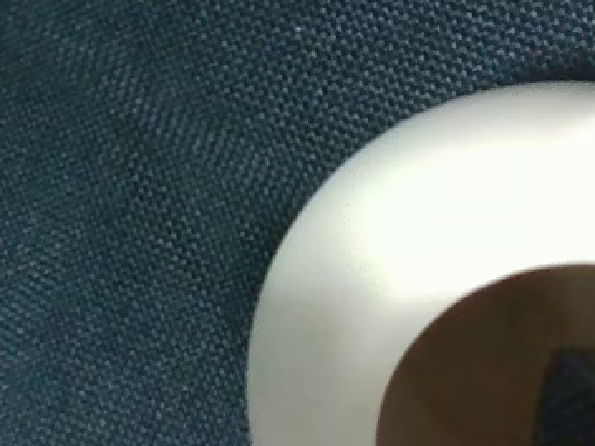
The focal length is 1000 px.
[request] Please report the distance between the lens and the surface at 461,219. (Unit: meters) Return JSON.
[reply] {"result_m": 0.129}
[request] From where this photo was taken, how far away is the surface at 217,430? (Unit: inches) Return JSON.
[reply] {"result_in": 7.5}
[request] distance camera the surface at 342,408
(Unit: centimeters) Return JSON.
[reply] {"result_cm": 13.7}
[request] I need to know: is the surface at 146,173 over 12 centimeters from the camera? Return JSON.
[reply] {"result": true}
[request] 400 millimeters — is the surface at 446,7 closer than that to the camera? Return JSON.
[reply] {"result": true}
